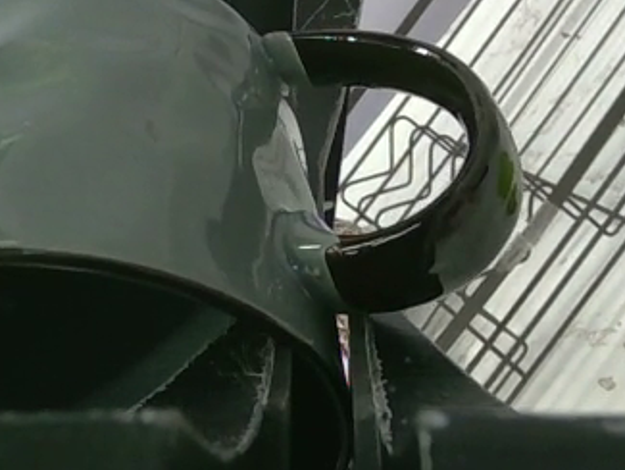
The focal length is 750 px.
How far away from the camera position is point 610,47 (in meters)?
0.56

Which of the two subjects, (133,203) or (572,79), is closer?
(133,203)

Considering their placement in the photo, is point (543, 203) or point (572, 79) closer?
point (543, 203)

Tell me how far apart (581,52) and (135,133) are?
0.55 meters

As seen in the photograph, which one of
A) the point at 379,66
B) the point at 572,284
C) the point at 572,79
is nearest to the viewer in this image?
the point at 379,66

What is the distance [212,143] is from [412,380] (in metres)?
0.05

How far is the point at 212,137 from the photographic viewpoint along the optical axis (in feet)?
0.36

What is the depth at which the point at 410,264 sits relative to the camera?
0.10 meters

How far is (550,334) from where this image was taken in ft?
1.54

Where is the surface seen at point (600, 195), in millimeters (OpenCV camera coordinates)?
(191, -26, 491)

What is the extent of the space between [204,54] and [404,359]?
0.205 ft

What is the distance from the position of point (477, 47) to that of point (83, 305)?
0.60 meters

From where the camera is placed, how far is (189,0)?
135mm

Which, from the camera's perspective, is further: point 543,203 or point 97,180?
point 543,203

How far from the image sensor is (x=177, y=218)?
0.316 feet

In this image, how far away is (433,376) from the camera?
0.09 metres

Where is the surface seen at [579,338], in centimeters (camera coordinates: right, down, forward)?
(16.0, 6.1, 45.1)

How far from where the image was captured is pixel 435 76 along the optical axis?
131mm

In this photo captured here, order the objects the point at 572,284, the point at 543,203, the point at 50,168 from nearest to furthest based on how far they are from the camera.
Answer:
the point at 50,168 < the point at 572,284 < the point at 543,203

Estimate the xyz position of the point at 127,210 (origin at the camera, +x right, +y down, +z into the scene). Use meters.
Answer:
(-0.023, -0.003, 0.093)

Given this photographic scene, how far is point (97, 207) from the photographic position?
9.2cm

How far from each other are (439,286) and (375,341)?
13 millimetres

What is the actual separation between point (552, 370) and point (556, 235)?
0.320 ft
